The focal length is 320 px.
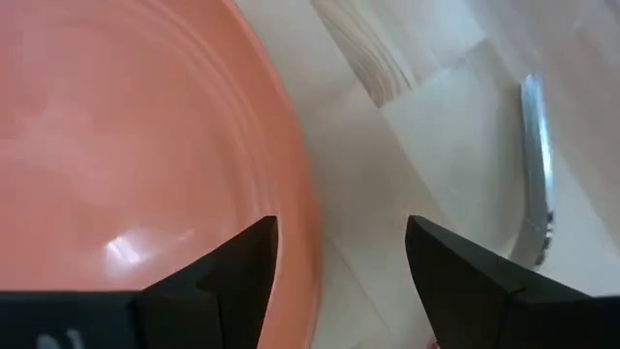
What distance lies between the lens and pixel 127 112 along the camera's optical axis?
134 millimetres

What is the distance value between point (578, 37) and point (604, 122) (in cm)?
3.1

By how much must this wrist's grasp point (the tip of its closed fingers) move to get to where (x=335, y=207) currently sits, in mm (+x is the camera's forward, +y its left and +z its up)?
(27, -1, 5)

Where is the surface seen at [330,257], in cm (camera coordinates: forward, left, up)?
(14.1, -1.0, -3.6)

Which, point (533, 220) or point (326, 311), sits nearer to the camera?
point (533, 220)

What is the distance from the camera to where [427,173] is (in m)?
0.126

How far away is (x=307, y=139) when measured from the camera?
133 mm

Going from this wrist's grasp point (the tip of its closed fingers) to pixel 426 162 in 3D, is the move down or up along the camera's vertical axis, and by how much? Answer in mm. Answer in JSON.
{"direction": "up", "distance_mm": 24}

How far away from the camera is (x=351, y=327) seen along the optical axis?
5.73 inches

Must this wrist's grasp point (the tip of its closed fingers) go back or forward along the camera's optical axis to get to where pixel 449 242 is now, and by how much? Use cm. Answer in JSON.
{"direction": "back", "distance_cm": 2.9}

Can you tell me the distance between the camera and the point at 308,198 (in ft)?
0.447

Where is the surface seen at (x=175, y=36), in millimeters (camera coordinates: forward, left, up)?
(130, 56, 58)

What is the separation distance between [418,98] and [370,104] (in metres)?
0.018

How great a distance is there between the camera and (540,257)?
0.122 metres

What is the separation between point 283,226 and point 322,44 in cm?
7.8

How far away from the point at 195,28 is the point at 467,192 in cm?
12.9

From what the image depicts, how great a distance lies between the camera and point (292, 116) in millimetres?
130

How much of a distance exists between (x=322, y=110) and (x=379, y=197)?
43mm

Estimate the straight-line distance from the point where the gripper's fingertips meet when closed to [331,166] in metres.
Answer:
0.033

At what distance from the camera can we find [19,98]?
13.3cm

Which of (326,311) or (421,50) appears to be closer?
(421,50)

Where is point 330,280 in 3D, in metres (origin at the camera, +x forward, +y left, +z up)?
(0.143, -0.010, -0.048)

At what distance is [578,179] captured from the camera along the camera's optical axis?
4.55 inches

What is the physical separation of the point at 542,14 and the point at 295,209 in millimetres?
116
